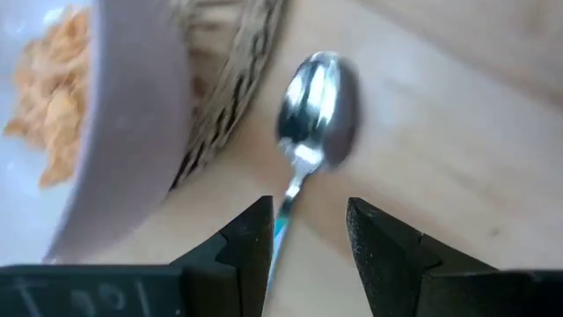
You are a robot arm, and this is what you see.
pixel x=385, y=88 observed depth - 14.7cm
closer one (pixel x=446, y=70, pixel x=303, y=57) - Pixel x=446, y=70
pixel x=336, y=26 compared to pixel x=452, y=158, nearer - Pixel x=452, y=158
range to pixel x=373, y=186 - 14.8cm
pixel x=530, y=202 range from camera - 12.4cm
